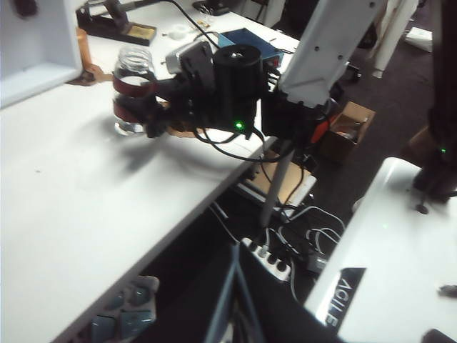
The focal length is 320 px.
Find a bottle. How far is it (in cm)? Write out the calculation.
Location: (133, 78)
Edge pixels: (115, 91), (153, 91)
Span in pixels = 153 - 115 = 38 px
Real span ≈ 5.2 cm
Distance = focal length · real span / span in pixels = 320 · 5.2 / 38 = 43.8 cm
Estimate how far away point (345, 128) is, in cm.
164.5
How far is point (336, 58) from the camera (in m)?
0.350
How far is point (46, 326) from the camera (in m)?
0.339
